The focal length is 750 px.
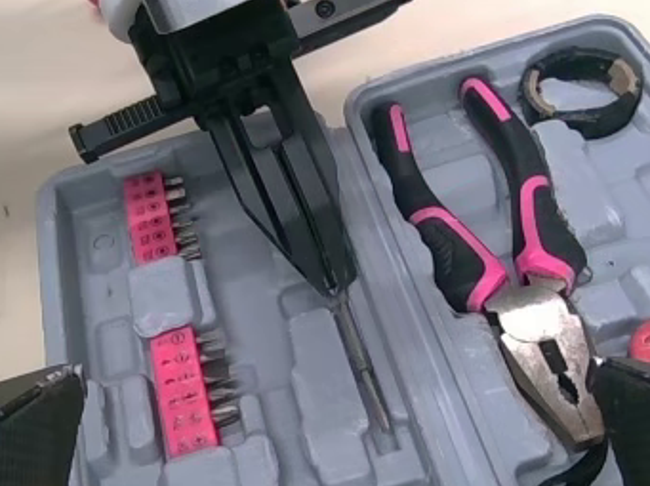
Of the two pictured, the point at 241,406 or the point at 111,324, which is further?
the point at 111,324

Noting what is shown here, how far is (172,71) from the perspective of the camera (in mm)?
238

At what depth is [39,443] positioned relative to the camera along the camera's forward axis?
0.08 metres

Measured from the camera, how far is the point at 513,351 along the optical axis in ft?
0.78

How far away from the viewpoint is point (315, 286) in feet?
0.81

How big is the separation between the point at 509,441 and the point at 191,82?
0.468 feet

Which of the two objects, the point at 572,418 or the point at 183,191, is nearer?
the point at 572,418

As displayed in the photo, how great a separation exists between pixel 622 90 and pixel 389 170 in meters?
0.10

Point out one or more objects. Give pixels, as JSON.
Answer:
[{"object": "black ring", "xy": [580, 84]}]

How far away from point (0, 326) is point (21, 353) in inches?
0.73

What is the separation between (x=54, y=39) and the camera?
0.41 meters

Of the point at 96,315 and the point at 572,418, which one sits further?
the point at 96,315

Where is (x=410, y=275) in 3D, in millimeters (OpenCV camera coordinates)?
(28, 12, 256)

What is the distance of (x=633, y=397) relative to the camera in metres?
0.09

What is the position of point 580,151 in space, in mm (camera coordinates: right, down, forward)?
(92, -32, 285)

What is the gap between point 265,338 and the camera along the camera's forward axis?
263 millimetres

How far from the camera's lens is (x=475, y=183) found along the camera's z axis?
292 mm

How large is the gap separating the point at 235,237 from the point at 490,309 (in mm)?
101
